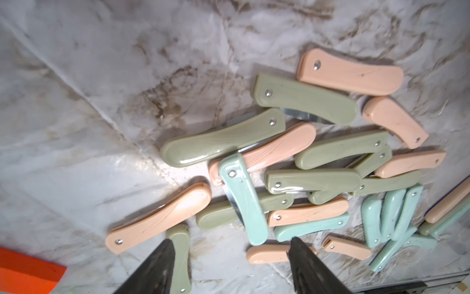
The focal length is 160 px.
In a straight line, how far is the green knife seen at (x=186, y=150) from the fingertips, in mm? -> Roughly 67 mm.
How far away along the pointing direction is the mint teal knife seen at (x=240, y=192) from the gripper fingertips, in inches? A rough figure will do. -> Roughly 2 in.
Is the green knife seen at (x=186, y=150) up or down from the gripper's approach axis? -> Up.
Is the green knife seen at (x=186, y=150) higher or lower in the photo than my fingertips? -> Higher.
